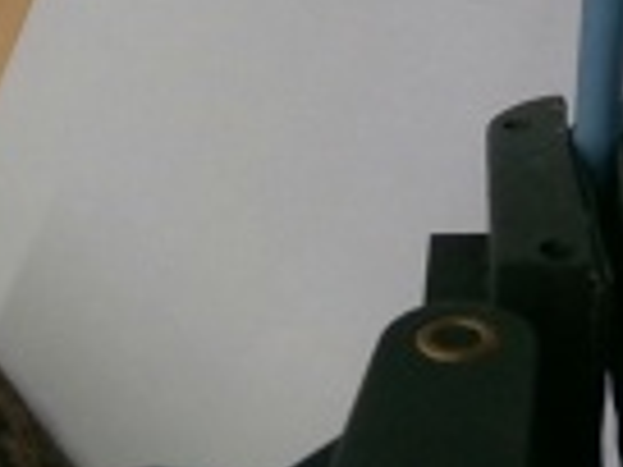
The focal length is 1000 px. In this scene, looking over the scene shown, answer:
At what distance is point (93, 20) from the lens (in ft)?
1.25

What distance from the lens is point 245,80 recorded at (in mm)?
312

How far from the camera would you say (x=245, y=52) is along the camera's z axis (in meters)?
0.31

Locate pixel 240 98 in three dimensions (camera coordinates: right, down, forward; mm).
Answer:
(-21, -42, 312)

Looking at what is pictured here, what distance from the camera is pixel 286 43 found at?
300mm

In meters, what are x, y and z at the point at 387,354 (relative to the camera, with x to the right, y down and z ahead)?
(0.006, 0.008, 0.072)

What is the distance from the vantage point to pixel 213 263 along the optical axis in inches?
12.26

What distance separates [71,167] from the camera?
1.234ft

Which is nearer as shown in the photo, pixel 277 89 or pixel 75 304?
pixel 277 89

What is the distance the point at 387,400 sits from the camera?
67mm

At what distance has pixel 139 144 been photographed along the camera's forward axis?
34.8 cm

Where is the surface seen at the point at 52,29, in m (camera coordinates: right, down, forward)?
(-0.098, -0.080, 0.401)

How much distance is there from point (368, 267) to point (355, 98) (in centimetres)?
4.8

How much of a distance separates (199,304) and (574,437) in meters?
0.24

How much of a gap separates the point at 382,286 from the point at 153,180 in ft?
0.36

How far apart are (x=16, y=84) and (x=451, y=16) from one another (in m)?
0.22

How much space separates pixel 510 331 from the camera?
2.86 inches

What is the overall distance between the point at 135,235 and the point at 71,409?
6.2 cm
